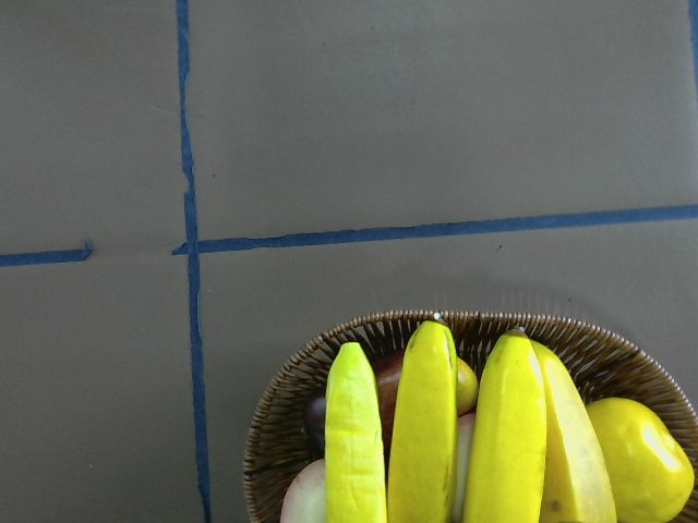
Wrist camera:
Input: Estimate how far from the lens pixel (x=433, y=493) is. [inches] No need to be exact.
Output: 11 in
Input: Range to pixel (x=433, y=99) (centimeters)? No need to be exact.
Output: 40 cm
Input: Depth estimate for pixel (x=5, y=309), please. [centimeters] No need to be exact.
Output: 42 cm
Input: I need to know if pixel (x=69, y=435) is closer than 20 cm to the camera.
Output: no
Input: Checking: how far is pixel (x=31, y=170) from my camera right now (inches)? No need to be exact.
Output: 17 in
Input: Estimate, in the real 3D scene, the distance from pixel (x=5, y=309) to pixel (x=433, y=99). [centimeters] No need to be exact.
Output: 39 cm
